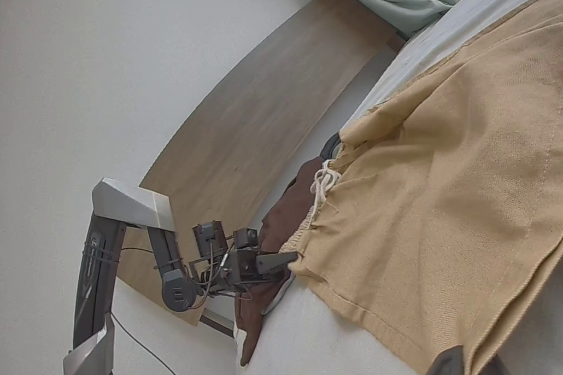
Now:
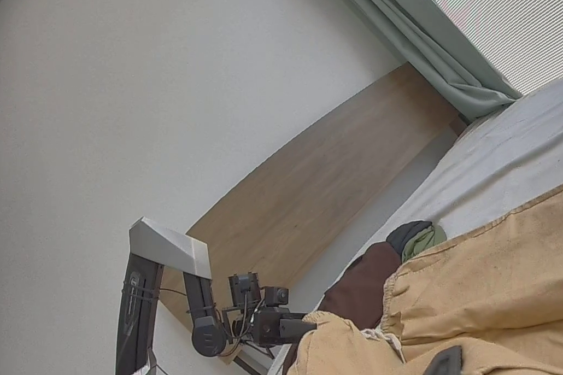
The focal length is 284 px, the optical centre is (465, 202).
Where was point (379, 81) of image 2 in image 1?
[306, 7]
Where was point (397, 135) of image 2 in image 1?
[332, 60]
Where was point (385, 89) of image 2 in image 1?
[314, 14]
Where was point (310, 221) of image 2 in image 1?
[251, 160]
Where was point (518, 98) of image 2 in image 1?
[455, 3]
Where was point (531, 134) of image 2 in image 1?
[462, 23]
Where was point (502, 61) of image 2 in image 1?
out of view
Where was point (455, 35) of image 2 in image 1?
out of view
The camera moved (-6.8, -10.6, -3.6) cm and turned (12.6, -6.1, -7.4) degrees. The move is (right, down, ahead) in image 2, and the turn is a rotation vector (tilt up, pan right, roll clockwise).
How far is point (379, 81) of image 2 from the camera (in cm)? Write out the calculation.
Same point in image 1: (306, 7)
Lens distortion: too large to triangulate
Depth ≈ 125.9 cm
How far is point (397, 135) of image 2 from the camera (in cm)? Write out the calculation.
Same point in image 1: (332, 60)
Lens distortion: too large to triangulate
Depth ≈ 125.4 cm
